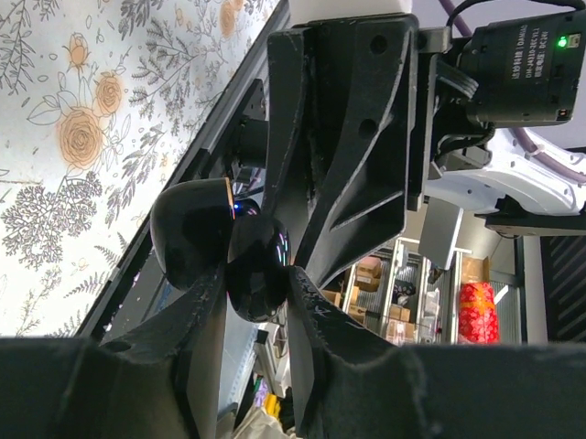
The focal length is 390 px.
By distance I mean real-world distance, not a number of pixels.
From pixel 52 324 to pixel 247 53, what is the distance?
413 mm

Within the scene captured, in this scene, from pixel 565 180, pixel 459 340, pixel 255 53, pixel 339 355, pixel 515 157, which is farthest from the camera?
pixel 459 340

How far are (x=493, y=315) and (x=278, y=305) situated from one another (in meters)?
4.314

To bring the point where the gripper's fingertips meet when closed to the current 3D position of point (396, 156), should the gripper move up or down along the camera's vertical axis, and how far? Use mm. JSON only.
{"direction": "up", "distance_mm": 49}

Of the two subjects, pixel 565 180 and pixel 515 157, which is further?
pixel 565 180

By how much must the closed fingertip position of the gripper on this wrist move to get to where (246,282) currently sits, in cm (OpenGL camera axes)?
(0.0, 0.0, 2.5)

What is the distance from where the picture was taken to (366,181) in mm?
186

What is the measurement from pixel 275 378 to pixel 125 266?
771mm

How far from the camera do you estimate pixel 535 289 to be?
4.330 metres

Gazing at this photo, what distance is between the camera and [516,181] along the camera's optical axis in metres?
0.377

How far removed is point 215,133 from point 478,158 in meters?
0.276

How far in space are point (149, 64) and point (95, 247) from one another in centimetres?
15.6

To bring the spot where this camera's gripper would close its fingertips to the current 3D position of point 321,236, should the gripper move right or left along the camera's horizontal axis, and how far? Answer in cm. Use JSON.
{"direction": "right", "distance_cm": 2.6}

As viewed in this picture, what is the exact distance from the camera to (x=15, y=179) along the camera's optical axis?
8.37 inches

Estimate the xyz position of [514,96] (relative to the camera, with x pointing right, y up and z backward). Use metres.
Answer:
(0.119, 0.067, -0.223)

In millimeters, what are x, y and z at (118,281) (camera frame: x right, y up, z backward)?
(-151, -54, -329)

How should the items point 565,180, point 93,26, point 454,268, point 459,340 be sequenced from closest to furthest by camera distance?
point 93,26
point 565,180
point 459,340
point 454,268

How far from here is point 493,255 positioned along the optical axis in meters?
4.520

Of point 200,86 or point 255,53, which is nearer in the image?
point 200,86

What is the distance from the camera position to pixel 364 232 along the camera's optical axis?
192mm

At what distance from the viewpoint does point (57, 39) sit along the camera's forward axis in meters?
0.224

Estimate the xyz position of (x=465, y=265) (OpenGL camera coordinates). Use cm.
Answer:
(184.3, -49.8, -436.9)

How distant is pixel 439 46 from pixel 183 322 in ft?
0.494

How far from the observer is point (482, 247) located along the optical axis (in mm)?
4513

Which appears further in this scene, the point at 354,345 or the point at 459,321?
the point at 459,321

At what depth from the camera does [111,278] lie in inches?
12.53

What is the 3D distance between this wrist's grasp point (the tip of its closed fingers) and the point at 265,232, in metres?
0.030
